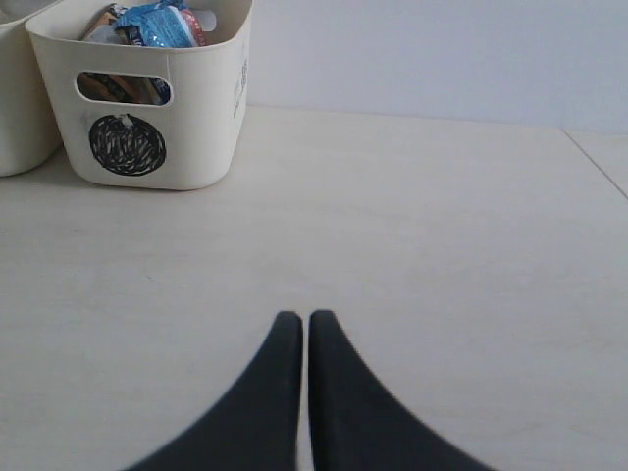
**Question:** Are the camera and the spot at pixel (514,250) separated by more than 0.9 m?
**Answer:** No

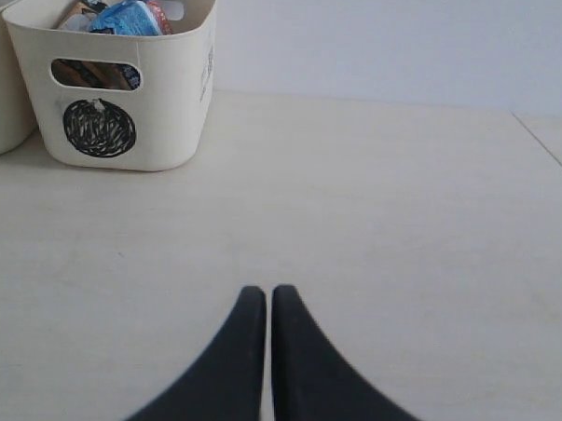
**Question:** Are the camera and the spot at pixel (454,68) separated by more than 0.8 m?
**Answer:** No

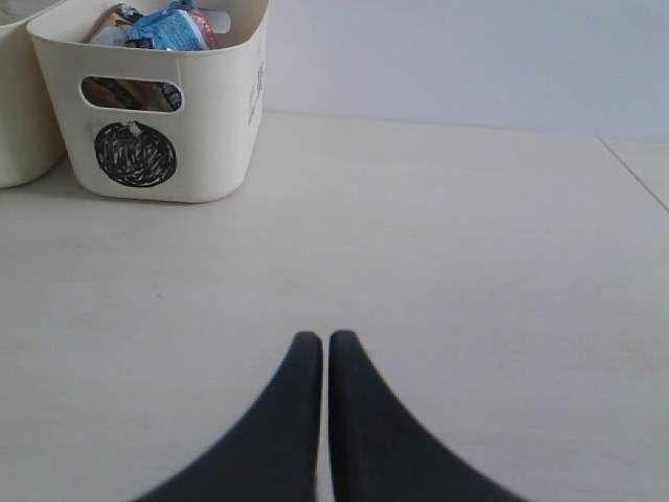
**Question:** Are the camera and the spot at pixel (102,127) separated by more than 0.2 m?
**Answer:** Yes

